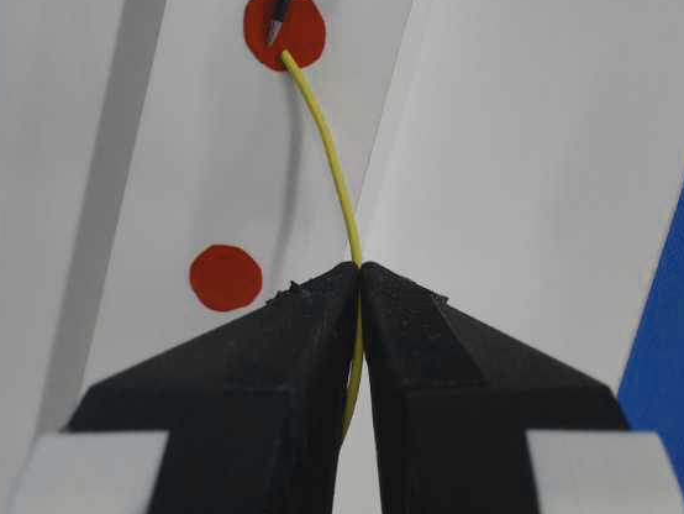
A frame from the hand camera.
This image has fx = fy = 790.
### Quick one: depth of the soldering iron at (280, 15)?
About 160 millimeters.

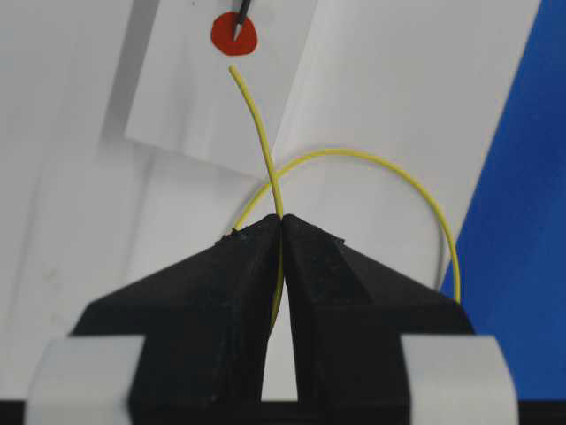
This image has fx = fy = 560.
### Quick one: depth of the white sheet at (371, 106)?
About 226 millimeters.

